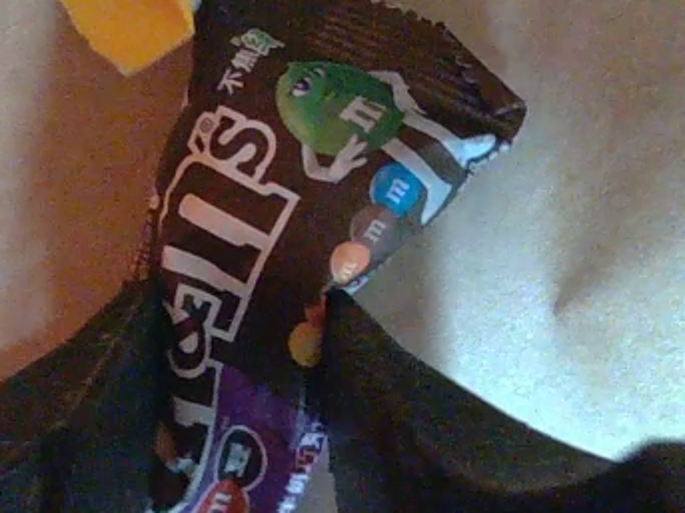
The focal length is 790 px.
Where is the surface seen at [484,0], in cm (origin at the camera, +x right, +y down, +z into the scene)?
(2.7, -4.8, 14.9)

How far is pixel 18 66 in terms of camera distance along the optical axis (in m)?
0.153

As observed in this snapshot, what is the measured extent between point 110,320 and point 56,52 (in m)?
0.065

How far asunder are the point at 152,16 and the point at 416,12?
0.050 m

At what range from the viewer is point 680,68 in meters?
0.148

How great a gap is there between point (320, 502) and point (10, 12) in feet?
0.384

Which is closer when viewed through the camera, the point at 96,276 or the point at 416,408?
the point at 416,408

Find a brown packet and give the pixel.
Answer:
(324, 162)

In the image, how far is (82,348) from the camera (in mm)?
106

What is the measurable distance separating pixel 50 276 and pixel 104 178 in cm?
2.3

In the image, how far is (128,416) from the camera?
0.353 feet

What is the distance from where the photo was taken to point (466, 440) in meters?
0.080

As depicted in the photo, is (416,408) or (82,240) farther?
(82,240)

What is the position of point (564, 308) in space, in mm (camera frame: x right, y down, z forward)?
(40, 9, 151)

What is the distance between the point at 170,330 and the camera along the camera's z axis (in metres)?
0.132

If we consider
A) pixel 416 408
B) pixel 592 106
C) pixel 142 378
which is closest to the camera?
pixel 416 408

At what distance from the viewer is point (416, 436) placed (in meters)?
0.080

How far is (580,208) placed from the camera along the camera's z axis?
0.150 m
